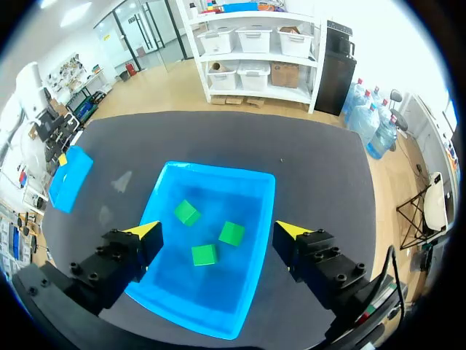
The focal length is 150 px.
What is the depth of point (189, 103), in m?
1.690
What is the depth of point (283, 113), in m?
1.342
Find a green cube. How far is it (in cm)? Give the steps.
Position in the image: (231, 233)
Edges: (228, 243), (236, 224)
Span in pixels = sqrt((236 - 228)**2 + (243 - 224)**2) = 21 px
Physical span ~ 2.9 cm
Distance = focal length * physical span / span in pixels = 150 * 2.9 / 21 = 20.7 cm
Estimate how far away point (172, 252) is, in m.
0.231
